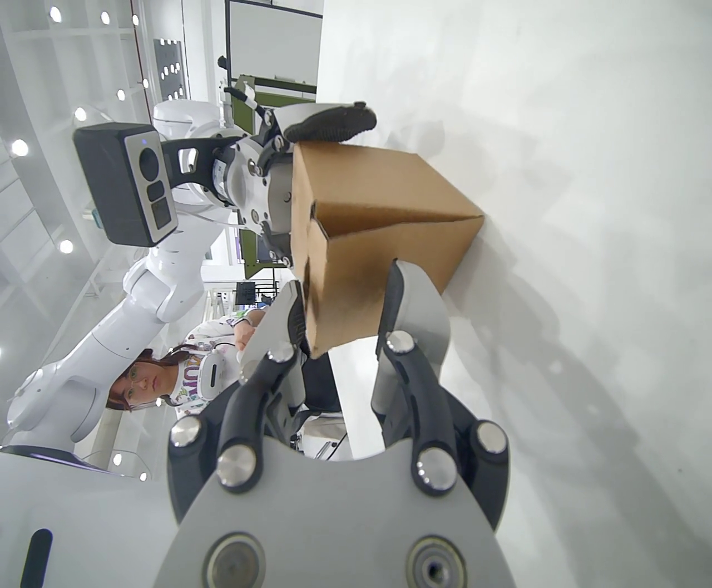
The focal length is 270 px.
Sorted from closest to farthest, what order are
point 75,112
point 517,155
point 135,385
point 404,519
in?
1. point 404,519
2. point 517,155
3. point 135,385
4. point 75,112

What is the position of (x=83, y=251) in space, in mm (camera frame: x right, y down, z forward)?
(-4617, -414, 4177)

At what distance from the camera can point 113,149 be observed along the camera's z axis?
0.383ft

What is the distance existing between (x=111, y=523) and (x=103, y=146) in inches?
18.77

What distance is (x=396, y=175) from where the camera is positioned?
13.9cm

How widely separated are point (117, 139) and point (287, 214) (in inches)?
4.23

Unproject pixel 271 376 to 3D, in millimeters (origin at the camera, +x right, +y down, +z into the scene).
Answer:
(-24, 30, 77)

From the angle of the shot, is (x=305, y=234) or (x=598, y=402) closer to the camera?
(x=598, y=402)

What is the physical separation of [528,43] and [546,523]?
0.193 m

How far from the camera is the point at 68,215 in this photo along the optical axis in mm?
3785

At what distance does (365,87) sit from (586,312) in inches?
10.33

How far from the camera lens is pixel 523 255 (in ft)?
0.351

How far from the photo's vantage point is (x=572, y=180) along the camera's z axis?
0.086m

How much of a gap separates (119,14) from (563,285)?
7097 millimetres

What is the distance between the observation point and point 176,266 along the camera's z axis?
1.382ft

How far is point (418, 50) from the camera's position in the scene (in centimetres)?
16.8

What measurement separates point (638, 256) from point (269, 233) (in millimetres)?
202

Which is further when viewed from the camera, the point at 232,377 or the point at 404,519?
the point at 232,377

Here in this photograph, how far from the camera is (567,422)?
0.090 meters

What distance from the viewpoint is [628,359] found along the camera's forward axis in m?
0.072

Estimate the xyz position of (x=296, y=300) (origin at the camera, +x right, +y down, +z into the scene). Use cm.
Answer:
(-2.5, 1.0, 11.5)

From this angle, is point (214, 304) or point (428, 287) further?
point (214, 304)

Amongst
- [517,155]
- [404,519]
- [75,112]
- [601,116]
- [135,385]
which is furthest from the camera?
[75,112]
